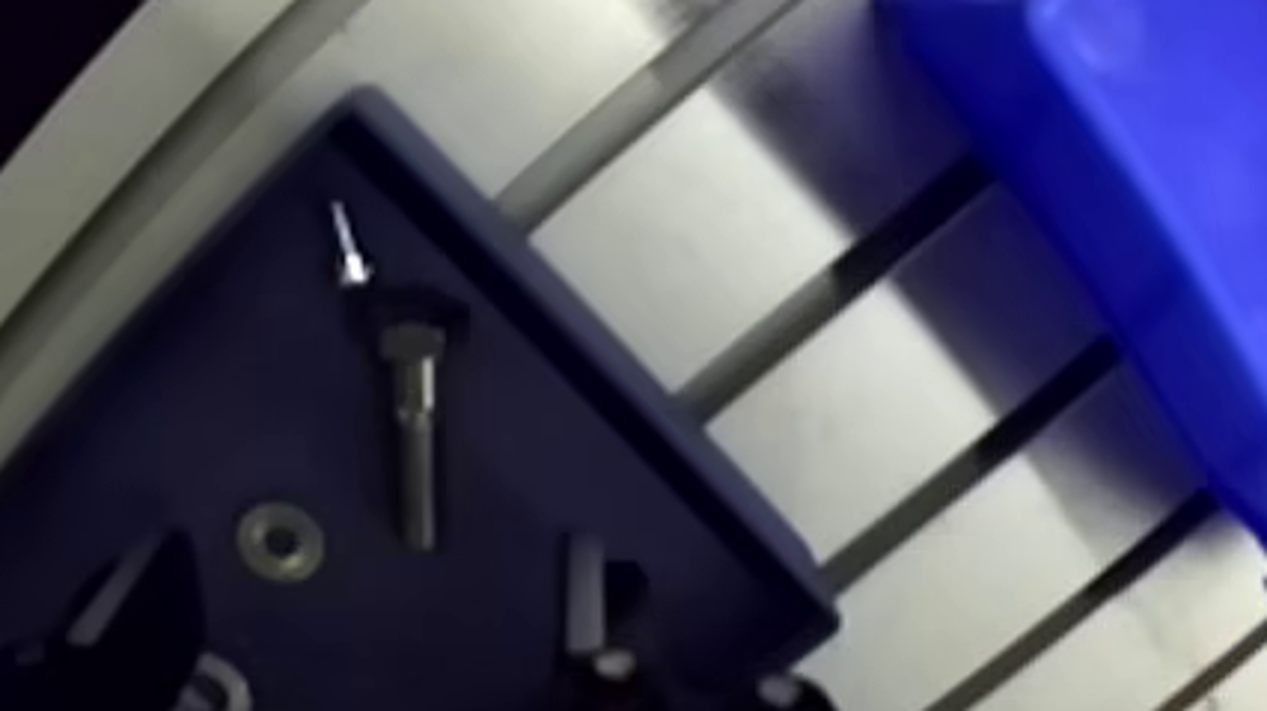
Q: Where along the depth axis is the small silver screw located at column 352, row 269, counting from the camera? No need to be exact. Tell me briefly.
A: It's roughly 186 millimeters from the lens.
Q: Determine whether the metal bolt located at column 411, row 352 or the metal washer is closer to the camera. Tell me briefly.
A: The metal bolt is closer to the camera.
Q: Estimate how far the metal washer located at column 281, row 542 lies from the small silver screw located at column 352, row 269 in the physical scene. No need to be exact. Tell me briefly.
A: Just about 60 millimeters.
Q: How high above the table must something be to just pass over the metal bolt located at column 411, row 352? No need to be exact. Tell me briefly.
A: Its top is 24 millimeters up.
